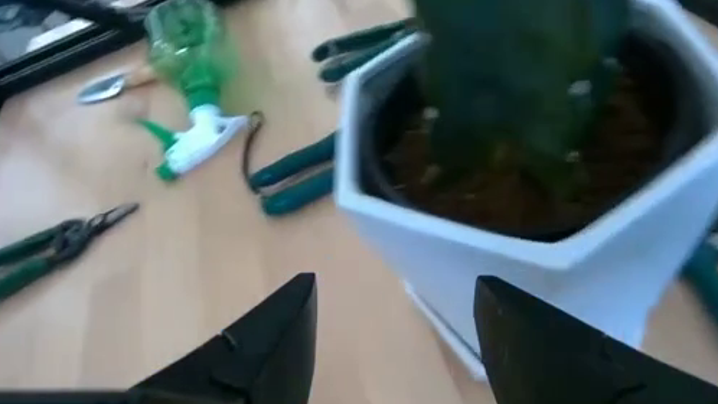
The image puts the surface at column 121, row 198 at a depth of 431 millimeters.
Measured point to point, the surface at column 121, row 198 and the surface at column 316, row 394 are 281 millimeters apart.
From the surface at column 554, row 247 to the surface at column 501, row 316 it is 46 millimeters.
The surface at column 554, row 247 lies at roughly 126 millimeters from the camera.
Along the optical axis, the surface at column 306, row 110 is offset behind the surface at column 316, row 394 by 173 millimeters.
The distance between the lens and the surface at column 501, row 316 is 90 millimeters.
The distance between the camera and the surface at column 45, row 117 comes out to 584 millimeters.
